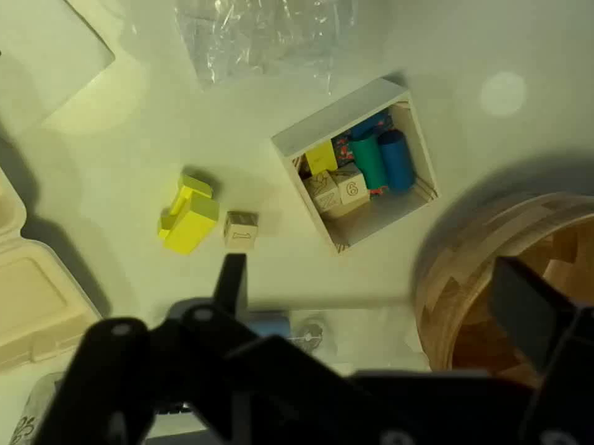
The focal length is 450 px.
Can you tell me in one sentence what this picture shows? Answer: A black gripper hangs over a pale surface with a small open box of colourful blocks, a few loose blocks, a round wooden container, a clear plastic bag and a pale hinged container.
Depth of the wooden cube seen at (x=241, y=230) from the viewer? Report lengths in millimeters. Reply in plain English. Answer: About 479 millimeters.
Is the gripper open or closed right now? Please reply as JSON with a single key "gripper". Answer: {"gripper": "open"}
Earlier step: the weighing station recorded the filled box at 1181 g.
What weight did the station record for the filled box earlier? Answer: The station recorded the filled box at 1181 g.
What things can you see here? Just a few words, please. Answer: Box of blocks, loose blocks, wooden bowl, plastic bag, pale container, black gripper
